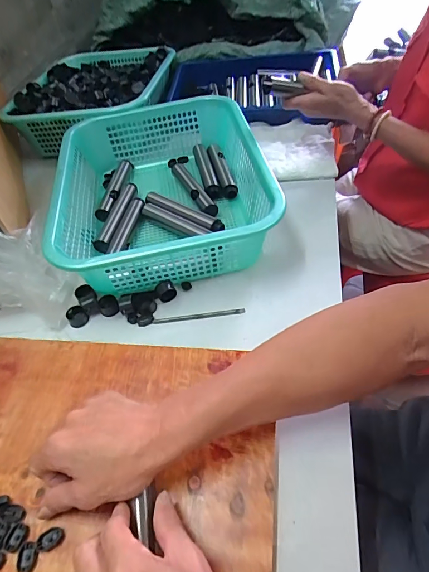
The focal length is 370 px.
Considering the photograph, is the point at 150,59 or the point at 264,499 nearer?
the point at 264,499

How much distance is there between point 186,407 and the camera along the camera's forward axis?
1.036ft

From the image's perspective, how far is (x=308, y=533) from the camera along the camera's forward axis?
31.8 centimetres

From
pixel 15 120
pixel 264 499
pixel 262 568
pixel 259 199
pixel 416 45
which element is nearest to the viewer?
pixel 262 568

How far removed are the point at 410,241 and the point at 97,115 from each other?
0.596m

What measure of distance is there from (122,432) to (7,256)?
0.294m

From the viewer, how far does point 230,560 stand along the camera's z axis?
29.9 centimetres

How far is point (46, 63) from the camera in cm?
86.5

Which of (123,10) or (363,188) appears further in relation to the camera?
(123,10)

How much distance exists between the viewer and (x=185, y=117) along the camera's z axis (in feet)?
2.180

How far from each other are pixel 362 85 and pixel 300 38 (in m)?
0.235

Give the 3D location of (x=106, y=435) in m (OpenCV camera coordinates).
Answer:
(-0.090, 0.125, 0.313)

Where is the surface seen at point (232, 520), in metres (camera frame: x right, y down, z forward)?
(0.015, 0.199, 0.316)

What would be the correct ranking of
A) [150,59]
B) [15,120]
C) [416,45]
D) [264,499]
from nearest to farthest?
1. [264,499]
2. [416,45]
3. [15,120]
4. [150,59]

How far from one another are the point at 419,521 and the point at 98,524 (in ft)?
1.119

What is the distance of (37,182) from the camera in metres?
0.743

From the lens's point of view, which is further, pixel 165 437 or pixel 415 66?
pixel 415 66

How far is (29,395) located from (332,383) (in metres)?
0.324

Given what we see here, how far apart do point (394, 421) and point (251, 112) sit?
1.883 feet

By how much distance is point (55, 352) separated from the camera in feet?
1.473

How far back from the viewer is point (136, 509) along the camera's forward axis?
0.308 m

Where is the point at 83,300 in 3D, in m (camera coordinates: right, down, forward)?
(-0.175, 0.019, 0.500)

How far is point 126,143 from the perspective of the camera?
2.213 ft
